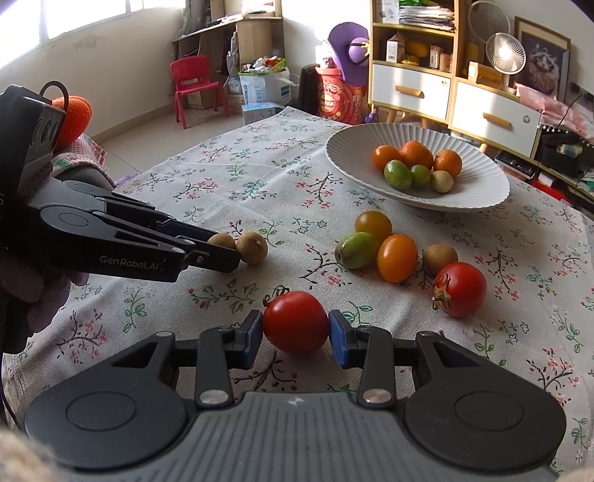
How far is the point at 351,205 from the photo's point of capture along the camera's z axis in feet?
0.858

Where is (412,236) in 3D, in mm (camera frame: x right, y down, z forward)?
(103, -14, 227)

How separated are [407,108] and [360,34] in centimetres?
46.8

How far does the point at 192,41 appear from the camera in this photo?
5.521ft

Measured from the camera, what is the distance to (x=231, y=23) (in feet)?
4.213

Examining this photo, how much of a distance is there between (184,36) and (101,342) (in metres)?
2.405

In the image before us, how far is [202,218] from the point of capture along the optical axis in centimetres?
26.8

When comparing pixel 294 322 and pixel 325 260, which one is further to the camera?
pixel 325 260

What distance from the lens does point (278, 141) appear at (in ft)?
1.313

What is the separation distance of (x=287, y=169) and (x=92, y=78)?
7.600ft

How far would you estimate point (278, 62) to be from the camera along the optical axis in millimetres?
1380

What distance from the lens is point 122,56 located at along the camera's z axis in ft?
4.874

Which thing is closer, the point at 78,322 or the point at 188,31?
the point at 78,322

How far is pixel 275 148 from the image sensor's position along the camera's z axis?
1.228ft

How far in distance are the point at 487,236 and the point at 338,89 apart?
1.256 m

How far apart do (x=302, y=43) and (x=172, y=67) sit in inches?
35.93

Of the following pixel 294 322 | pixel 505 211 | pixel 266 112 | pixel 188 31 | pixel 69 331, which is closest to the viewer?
pixel 294 322

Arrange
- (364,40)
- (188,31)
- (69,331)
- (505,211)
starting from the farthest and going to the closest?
(188,31) > (364,40) > (505,211) > (69,331)

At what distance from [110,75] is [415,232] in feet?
8.149

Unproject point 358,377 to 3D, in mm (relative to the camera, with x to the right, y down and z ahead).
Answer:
(36, 71, 142)

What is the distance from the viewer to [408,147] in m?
0.280

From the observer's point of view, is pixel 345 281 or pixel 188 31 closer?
pixel 345 281

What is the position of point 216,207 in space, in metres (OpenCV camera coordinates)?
(-0.081, -0.047, 0.280)
